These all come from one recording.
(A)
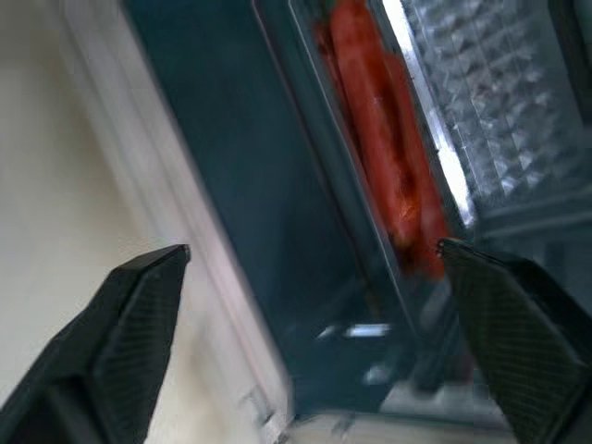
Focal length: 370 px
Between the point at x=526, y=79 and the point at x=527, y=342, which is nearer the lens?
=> the point at x=527, y=342
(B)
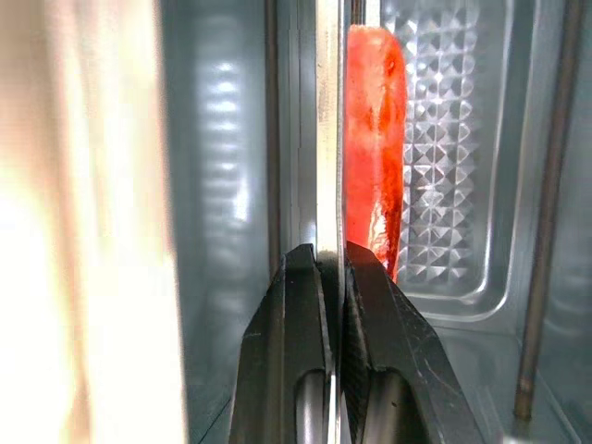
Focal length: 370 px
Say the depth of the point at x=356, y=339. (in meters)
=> 0.065 m
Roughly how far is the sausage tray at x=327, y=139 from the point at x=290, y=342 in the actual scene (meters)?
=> 0.039 m
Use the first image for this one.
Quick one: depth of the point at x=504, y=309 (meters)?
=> 0.072 m
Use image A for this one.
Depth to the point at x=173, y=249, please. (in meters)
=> 0.095 m
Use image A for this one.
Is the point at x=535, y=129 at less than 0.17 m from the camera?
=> no
